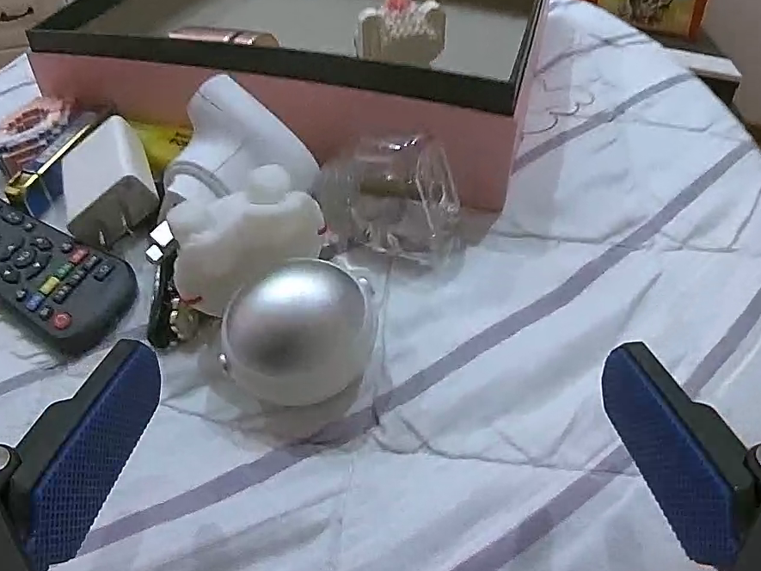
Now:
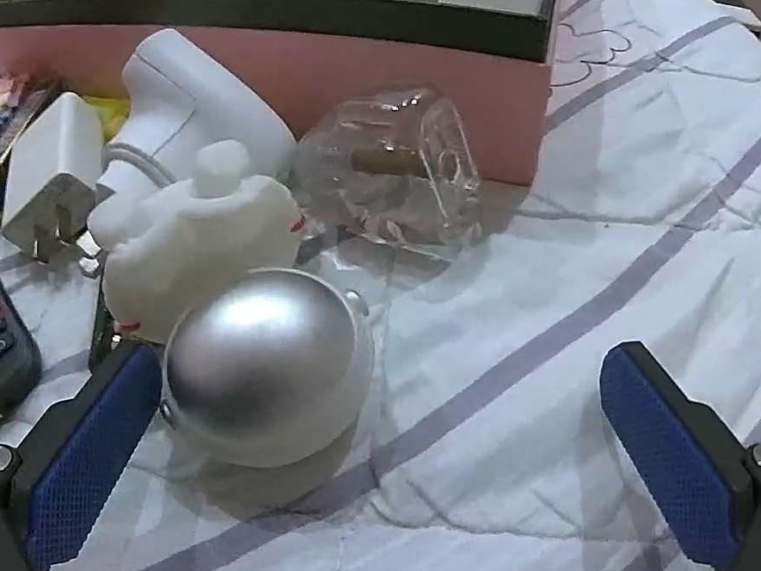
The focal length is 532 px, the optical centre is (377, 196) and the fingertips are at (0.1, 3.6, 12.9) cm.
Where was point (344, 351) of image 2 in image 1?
[357, 320]
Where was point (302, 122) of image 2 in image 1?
[324, 154]
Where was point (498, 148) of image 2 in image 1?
[474, 181]
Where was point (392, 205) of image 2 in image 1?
[392, 221]
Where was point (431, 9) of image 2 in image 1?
[426, 73]
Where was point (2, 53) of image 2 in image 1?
[48, 76]
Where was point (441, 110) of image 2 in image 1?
[432, 150]
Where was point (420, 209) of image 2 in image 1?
[413, 224]
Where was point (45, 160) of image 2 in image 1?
[105, 170]
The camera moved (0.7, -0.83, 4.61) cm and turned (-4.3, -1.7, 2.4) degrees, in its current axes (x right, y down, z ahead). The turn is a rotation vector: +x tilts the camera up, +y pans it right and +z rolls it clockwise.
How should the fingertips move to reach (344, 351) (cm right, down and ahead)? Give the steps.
Match in image 1: (357, 320)
Lens distortion: small
Corrected for the turn = (357, 320) rotated by (4.3, 1.7, -2.4) degrees = (377, 279)
Shift in y = 279 - 351 = -72 px
Pixels from centre = 279 - 196 = 83 px
Depth = (focal length * move down - pixels from centre * move ahead) / shift = (532 * (-0.83) - 83 * 4.61) / (-72) = (-441.56 - 382.63) / (-72) = -824.19 / (-72) = 11.4 cm
Right of the camera = (x - centre x) * depth / focal length = (344 - 377) * 11.4 / 532 = -0.7 cm
Down from the camera = (y - centre y) * depth / focal length = (351 - 196) * 11.4 / 532 = 3.3 cm
From the fingertips = (right, down, depth) - fingertips = (-0.7, 3.3, 11.4) - (0.1, 3.6, 12.9) = (-0.8, -0.3, -1.5) cm
Between the fingers? yes
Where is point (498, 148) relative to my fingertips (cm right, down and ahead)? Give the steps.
Match in image 1: (474, 181)
Lens distortion: too large to triangulate
Depth ≈ 16.5 cm
Right of the camera = (x - centre x) * depth / focal length = (498 - 377) * 16.5 / 532 = 3.8 cm
Down from the camera = (y - centre y) * depth / focal length = (148 - 196) * 16.5 / 532 = -1.5 cm
From the fingertips = (right, down, depth) - fingertips = (3.8, -1.5, 16.5) - (0.1, 3.6, 12.9) = (3.7, -5.1, 3.6) cm
Between the fingers? no
